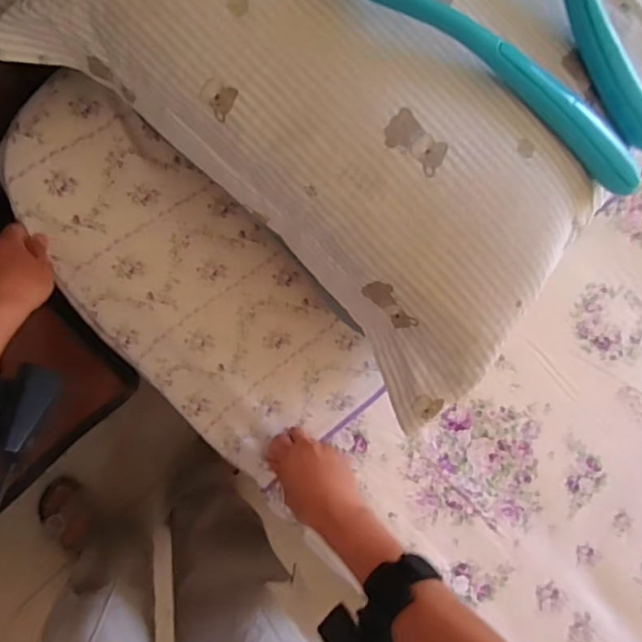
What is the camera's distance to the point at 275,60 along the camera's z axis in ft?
1.216

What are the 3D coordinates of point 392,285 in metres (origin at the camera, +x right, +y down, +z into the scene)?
(0.054, -0.028, 0.416)

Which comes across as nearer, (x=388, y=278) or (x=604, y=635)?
(x=388, y=278)

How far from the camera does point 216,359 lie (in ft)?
1.827

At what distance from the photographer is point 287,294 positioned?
0.582m

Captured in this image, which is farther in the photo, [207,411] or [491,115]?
[207,411]

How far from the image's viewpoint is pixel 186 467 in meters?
1.063

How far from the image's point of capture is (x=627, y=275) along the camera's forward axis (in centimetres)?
72.9

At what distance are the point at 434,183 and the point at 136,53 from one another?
9.26 inches

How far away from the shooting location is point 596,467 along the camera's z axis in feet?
2.374

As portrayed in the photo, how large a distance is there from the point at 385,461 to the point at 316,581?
0.839 ft

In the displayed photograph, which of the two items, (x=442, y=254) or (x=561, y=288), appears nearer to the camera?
(x=442, y=254)

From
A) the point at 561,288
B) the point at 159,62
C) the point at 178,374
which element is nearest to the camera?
the point at 159,62

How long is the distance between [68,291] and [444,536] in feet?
1.632

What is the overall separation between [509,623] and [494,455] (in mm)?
202

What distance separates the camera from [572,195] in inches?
17.05

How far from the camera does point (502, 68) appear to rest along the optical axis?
15.37 inches

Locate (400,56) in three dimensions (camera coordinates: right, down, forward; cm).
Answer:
(5.6, -18.8, 38.1)

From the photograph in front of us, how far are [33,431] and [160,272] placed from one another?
0.212 m

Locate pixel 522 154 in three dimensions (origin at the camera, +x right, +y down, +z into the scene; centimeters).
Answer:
(14.9, -12.5, 40.7)

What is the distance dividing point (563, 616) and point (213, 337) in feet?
1.843

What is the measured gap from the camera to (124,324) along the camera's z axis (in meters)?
0.537

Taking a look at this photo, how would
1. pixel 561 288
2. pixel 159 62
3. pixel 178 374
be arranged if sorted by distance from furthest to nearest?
1. pixel 561 288
2. pixel 178 374
3. pixel 159 62
